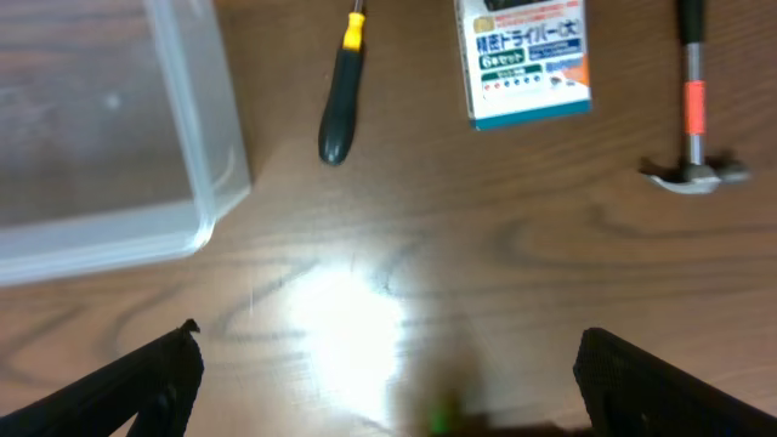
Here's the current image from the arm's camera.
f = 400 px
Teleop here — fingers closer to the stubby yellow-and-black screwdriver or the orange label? stubby yellow-and-black screwdriver
